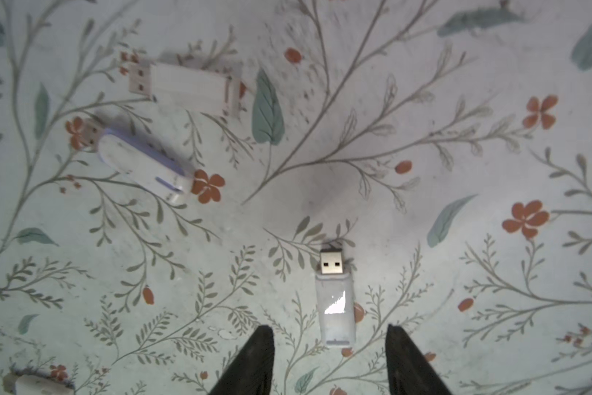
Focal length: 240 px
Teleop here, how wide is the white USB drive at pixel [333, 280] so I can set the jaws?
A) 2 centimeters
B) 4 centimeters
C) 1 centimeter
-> A)
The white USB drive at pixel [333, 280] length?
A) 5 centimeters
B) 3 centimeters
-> A)
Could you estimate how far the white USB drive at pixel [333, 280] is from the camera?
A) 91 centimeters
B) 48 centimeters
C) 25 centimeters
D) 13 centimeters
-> D)
